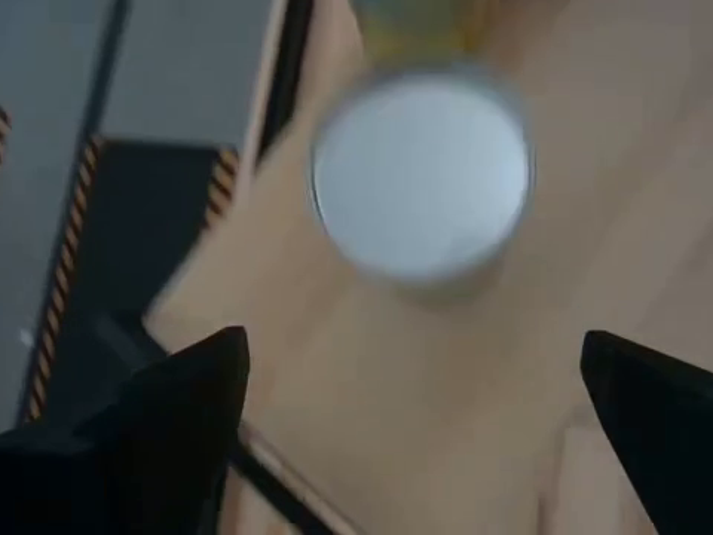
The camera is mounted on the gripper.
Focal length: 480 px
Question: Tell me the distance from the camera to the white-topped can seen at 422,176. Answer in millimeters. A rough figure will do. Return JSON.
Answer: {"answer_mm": 140}

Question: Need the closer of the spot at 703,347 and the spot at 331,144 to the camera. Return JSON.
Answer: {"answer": "spot at 331,144"}

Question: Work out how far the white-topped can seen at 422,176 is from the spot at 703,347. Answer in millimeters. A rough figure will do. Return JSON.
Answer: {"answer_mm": 300}

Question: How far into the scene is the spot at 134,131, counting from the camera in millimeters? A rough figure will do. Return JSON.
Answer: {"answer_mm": 1508}

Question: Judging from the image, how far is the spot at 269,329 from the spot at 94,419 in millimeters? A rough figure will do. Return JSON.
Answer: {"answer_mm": 179}

